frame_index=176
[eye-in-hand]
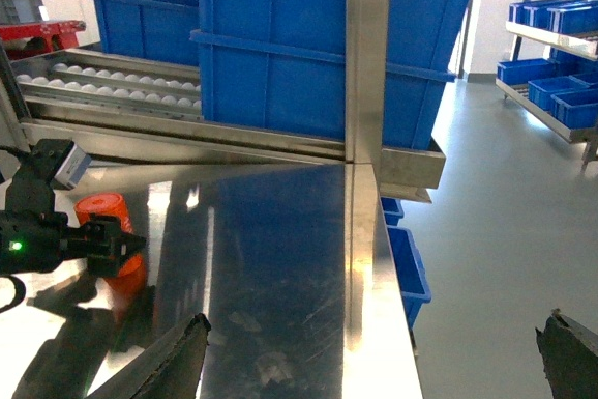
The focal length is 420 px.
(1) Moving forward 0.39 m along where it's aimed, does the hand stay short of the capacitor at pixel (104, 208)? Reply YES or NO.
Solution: NO.
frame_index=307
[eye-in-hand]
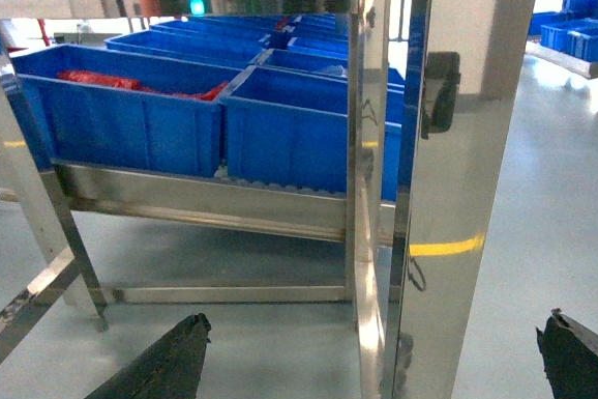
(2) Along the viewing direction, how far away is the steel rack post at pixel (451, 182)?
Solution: 0.180 m.
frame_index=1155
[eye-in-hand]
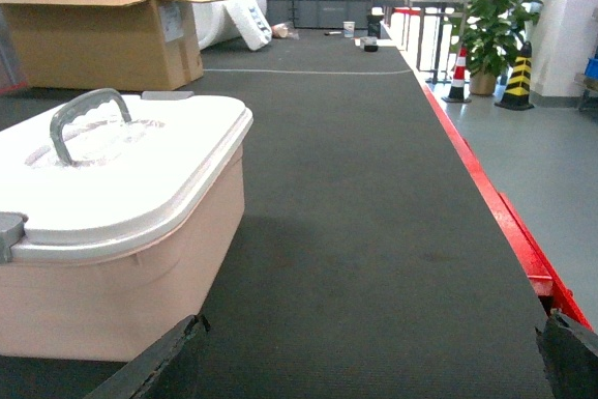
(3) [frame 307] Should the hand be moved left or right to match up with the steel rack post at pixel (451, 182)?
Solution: Right.
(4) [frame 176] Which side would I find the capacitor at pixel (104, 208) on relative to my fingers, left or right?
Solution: Left.
